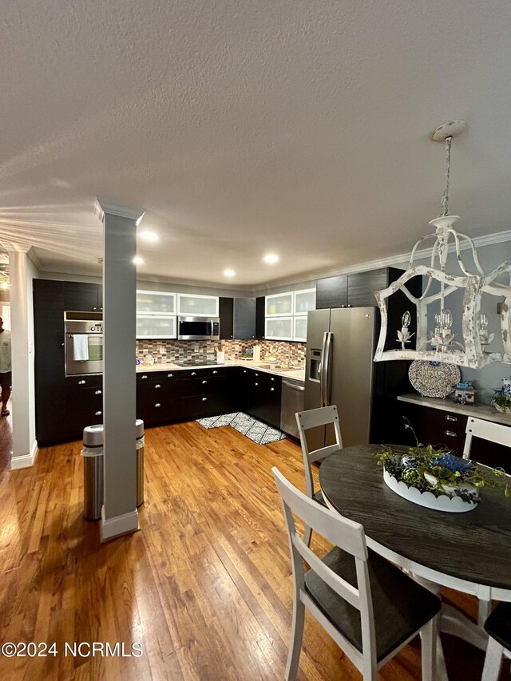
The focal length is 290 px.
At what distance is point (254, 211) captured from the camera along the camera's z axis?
213cm

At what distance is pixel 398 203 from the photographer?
77.3 inches

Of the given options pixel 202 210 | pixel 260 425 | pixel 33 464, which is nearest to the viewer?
pixel 202 210

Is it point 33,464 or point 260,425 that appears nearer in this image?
point 33,464

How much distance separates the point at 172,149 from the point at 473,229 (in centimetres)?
247

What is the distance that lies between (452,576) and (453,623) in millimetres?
865

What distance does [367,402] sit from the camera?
114 inches

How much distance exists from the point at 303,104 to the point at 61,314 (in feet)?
12.7

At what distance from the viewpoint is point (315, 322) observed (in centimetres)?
356

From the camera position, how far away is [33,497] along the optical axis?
2.61 m

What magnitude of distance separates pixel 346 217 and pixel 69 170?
1.85 metres

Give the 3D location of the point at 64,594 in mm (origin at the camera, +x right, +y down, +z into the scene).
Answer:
(-1116, 1481, 1678)

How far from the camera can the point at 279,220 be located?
7.59 feet

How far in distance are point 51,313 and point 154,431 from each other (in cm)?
216

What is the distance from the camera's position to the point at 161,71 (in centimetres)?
96

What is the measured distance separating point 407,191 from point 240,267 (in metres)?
2.52

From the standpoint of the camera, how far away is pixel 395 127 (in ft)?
3.95

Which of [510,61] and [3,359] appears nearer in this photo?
[510,61]

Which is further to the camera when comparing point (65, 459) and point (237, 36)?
point (65, 459)

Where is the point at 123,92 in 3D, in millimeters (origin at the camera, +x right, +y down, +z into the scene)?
(-484, -910, 1054)

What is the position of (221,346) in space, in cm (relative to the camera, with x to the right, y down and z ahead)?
(-68, 11, 580)

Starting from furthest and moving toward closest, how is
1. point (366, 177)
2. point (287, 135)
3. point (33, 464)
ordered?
point (33, 464), point (366, 177), point (287, 135)

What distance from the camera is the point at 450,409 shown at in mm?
2527
